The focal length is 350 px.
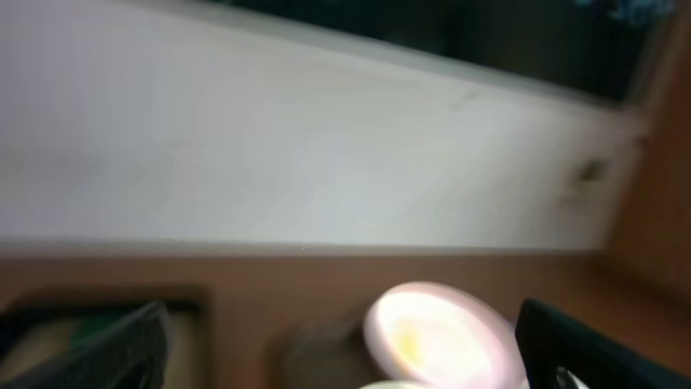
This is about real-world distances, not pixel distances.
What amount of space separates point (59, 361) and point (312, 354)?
38.0cm

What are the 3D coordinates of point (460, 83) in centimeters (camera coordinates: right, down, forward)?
(22.5, -22.1, 69.0)

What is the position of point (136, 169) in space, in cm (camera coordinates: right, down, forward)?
(-32.9, -4.2, 54.6)

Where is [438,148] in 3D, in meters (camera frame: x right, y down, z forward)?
(0.190, -0.097, 0.720)

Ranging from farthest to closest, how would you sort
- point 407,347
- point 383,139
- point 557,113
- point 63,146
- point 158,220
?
point 557,113 → point 383,139 → point 158,220 → point 63,146 → point 407,347

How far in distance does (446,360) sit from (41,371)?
0.442 metres

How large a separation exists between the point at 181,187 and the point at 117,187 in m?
0.093

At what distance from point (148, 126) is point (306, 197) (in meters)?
0.280

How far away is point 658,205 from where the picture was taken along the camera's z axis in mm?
848

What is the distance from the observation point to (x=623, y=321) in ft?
2.026

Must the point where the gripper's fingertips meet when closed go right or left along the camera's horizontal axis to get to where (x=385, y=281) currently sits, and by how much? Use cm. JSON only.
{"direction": "right", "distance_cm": 7.0}

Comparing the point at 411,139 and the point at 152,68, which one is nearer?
the point at 152,68

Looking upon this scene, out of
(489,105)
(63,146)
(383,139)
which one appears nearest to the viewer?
(63,146)

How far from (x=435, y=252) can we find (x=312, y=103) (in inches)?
16.46

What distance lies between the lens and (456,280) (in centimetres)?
66.2

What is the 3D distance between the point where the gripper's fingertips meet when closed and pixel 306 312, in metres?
0.414

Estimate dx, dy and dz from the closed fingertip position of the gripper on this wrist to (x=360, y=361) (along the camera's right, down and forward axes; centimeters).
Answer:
(1.7, 16.1, 31.7)

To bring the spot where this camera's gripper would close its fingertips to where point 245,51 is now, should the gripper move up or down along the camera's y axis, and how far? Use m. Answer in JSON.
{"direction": "up", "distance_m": 0.259}

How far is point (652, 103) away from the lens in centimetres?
87.2

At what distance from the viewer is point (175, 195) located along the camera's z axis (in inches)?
22.70

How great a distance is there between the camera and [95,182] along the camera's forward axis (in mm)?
532

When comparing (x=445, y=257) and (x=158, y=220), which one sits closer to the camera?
(x=158, y=220)

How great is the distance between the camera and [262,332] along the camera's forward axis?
43.1 cm

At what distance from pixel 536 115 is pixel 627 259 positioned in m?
0.481

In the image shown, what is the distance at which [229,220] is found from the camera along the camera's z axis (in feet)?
2.038

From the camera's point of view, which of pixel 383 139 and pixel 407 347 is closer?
pixel 407 347

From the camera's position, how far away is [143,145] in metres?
0.538
